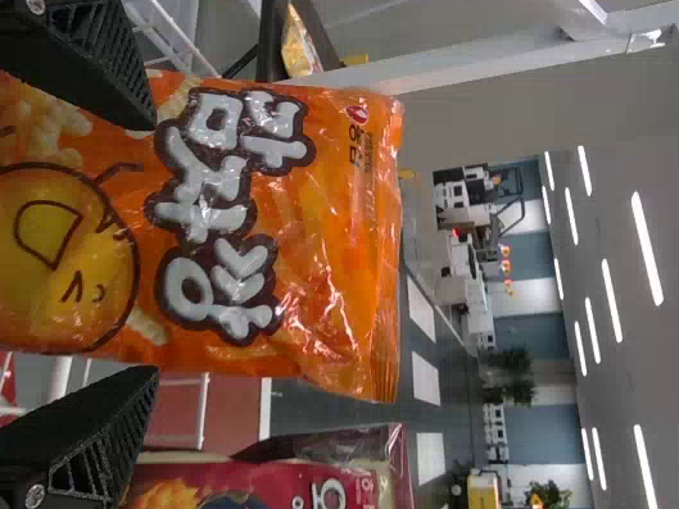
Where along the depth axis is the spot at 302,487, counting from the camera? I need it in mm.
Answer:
202 mm.
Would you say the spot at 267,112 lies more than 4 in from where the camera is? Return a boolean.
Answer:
True
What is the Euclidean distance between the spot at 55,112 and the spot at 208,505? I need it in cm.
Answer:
17.2 cm.
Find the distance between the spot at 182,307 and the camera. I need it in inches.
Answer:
8.6 in.
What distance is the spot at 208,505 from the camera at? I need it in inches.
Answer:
7.3 in.
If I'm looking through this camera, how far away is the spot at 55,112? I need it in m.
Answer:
0.216 m.
